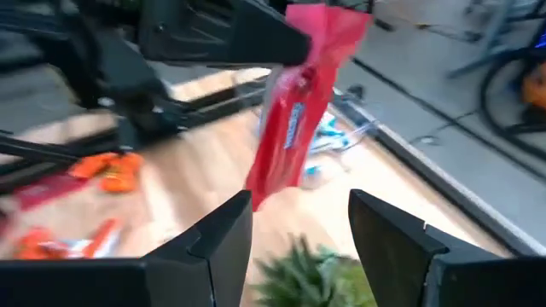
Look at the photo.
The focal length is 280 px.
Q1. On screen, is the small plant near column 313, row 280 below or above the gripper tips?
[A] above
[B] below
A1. [B]

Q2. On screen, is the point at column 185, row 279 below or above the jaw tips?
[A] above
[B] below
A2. [B]

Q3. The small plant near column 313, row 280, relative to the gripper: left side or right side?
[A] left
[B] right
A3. [B]

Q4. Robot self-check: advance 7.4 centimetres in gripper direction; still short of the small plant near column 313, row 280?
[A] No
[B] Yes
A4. [B]

